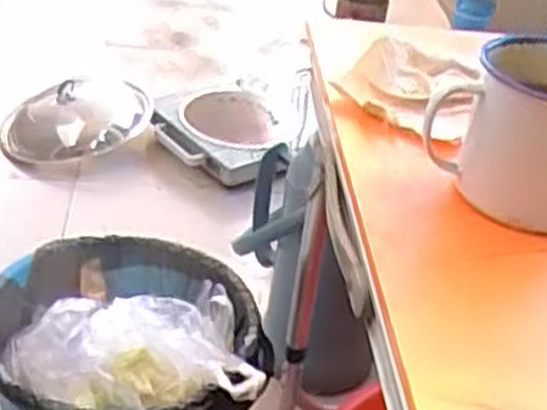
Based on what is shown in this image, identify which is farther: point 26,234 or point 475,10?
point 26,234

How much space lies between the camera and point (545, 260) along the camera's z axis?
1.775ft

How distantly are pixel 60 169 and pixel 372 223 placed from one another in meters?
1.036

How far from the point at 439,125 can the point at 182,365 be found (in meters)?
0.342

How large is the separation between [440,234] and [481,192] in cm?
3.8

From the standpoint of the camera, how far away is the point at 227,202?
146.0 cm

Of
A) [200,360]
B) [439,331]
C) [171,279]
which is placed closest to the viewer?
[439,331]

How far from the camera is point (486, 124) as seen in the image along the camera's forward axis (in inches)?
21.16

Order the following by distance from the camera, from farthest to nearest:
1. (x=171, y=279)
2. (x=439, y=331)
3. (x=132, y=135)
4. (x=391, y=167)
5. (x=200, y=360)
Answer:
(x=132, y=135), (x=171, y=279), (x=200, y=360), (x=391, y=167), (x=439, y=331)

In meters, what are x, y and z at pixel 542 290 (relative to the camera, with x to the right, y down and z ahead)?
(0.161, 0.051, 0.518)

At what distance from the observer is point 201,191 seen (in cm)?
147.6

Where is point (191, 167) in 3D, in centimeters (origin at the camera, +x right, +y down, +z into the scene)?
(-13.7, -6.3, 146.2)

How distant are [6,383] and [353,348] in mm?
429

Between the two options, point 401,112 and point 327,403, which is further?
point 327,403

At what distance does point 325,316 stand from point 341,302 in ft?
0.101

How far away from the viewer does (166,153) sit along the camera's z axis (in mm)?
1513

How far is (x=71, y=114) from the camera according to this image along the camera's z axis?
152.8 cm

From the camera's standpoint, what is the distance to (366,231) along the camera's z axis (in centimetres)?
54.4

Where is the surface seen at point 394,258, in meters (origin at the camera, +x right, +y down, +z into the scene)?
(0.074, 0.033, 0.534)

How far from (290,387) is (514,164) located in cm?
56.0

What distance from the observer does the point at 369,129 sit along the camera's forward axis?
66.5cm

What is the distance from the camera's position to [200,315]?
35.29 inches

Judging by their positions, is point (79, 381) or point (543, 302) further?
point (79, 381)
